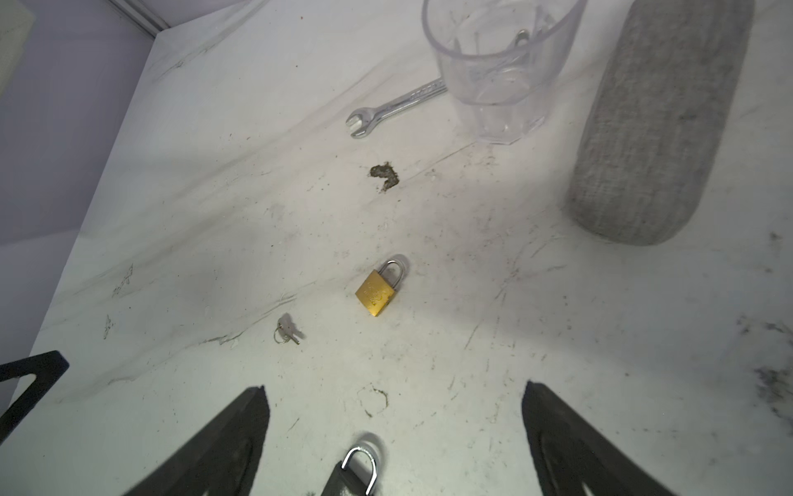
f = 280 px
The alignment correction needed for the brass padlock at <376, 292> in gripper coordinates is 1.0 centimetres left and 4.1 centimetres down.
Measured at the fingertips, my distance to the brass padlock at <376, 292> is 11.8 centimetres.
